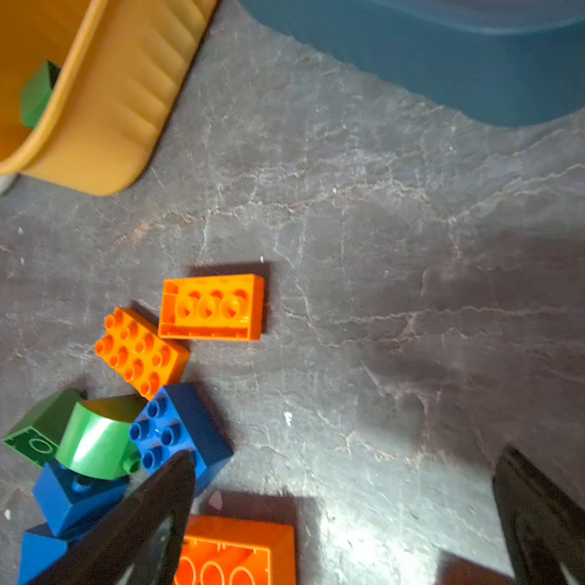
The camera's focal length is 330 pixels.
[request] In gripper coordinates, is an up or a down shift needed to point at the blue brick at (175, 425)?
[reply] Down.
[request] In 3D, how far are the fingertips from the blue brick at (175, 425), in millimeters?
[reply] 110 mm.
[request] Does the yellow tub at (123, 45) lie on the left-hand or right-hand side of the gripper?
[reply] Left.
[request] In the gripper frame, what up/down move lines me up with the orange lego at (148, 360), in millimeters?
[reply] 38 mm down.
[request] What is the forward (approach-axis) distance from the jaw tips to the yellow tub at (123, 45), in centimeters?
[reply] 16.3 cm.
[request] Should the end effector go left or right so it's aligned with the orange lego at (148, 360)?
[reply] Left.
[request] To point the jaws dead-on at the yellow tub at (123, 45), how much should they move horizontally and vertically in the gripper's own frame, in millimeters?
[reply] 120 mm left / 117 mm up.
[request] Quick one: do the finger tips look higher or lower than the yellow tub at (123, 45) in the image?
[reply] Lower.
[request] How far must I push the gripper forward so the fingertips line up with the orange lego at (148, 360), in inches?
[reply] 3.7 in.
